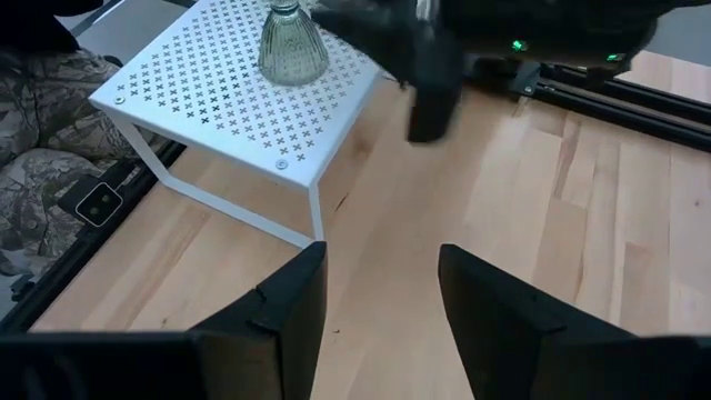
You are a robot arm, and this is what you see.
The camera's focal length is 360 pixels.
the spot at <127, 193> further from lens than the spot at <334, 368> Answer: Yes
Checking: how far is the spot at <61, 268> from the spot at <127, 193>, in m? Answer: 0.105
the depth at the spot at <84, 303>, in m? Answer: 0.386
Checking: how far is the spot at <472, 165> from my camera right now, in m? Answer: 0.479
